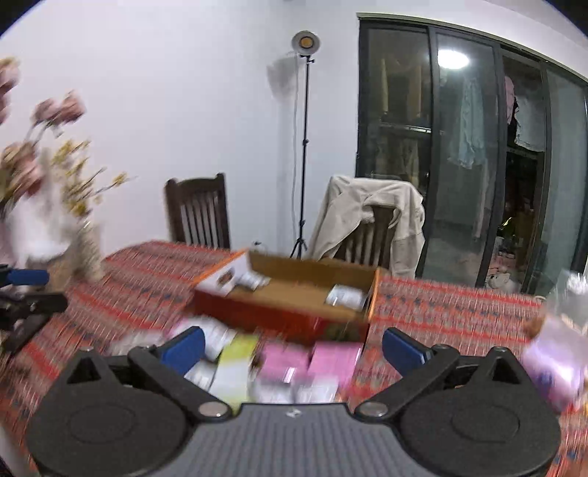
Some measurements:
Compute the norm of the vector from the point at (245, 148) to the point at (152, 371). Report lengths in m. 1.62m
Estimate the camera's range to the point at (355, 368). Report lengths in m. 0.36m
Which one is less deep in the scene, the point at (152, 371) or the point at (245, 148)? the point at (152, 371)
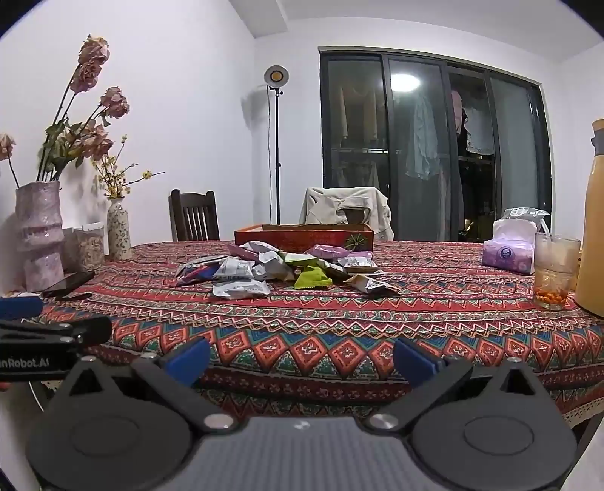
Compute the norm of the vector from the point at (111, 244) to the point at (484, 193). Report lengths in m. 3.89m
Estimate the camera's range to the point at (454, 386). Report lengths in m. 0.07m
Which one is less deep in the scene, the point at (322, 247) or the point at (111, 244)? the point at (322, 247)
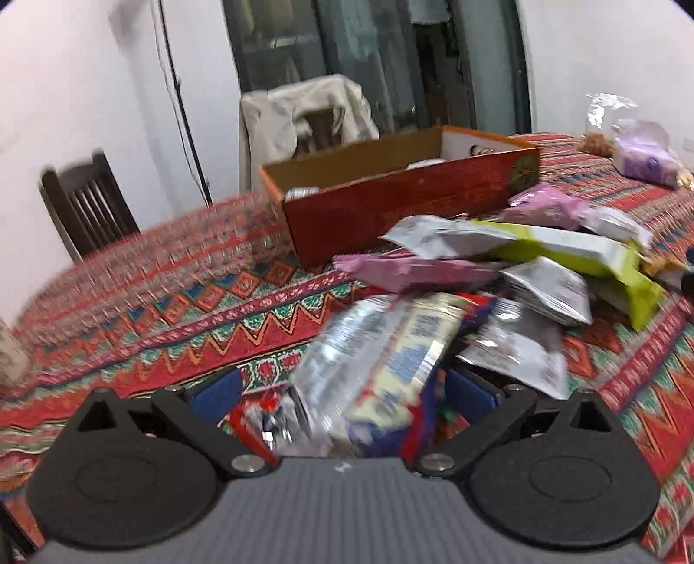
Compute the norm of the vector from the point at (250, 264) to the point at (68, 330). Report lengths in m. 0.25m
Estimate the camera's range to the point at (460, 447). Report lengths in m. 0.06m
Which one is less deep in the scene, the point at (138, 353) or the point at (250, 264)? the point at (138, 353)
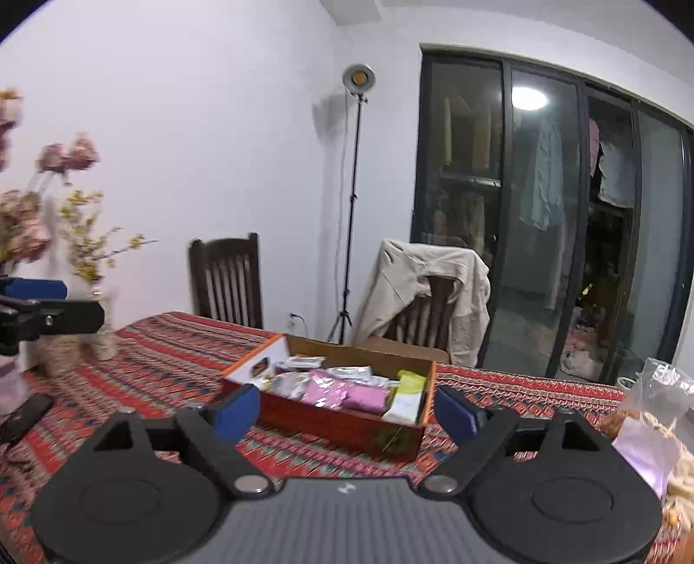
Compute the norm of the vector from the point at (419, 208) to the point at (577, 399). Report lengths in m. 1.58m
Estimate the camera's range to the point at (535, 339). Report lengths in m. 2.09m
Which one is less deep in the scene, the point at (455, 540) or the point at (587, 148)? the point at (455, 540)
